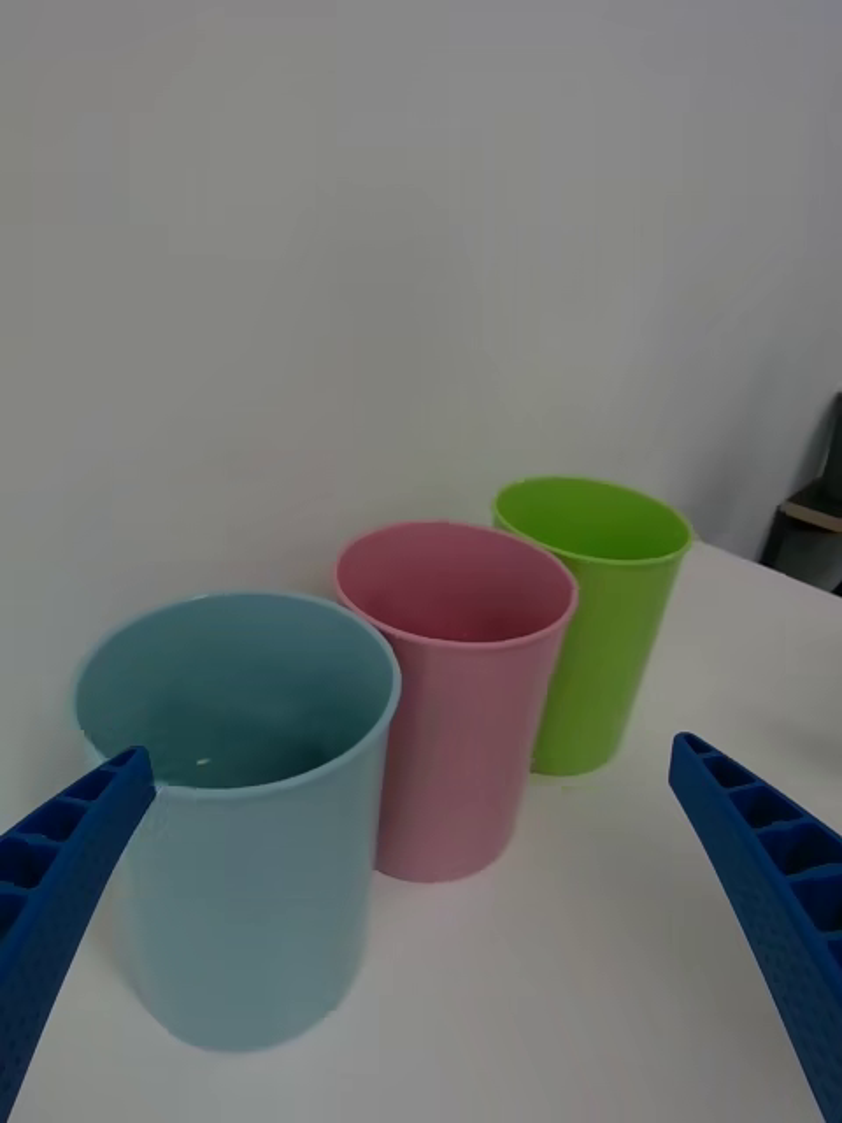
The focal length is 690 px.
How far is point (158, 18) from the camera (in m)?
0.350
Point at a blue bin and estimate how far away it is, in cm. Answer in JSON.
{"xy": [249, 879], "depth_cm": 32.0}
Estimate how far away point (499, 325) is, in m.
0.615
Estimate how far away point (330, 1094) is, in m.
0.389
